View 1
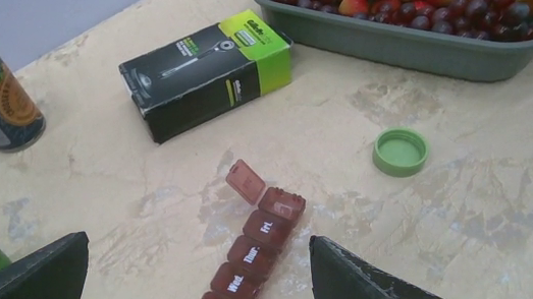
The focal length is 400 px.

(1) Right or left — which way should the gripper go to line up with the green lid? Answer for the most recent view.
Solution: Right.
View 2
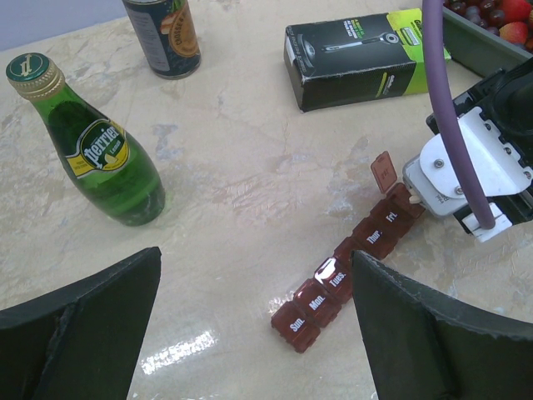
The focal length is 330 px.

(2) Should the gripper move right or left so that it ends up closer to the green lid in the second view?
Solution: Left.
